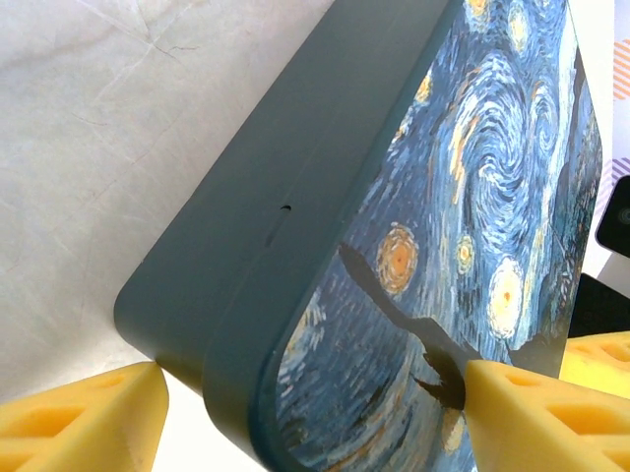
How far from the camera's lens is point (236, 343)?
61 mm

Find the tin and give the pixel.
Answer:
(325, 197)

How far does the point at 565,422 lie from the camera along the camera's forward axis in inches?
2.75

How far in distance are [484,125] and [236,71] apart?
0.084m

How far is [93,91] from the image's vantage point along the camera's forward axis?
0.104m

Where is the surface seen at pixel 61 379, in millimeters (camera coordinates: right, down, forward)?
(-65, 37, 100)

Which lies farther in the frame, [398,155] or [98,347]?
[98,347]

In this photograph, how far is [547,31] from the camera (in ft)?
0.415

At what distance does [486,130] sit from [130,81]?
0.324 feet

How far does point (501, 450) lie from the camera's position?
2.97 inches

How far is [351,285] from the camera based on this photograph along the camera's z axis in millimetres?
65

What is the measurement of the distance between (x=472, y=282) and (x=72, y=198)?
0.106m

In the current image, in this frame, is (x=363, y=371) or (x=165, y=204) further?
(x=165, y=204)

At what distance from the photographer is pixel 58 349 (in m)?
0.099

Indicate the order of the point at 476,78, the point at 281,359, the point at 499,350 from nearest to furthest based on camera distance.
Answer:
the point at 281,359 → the point at 476,78 → the point at 499,350

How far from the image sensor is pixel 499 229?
106 mm

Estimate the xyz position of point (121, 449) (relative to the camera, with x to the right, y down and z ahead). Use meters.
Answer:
(-0.036, 0.041, 0.073)

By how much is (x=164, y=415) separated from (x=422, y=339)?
0.213ft
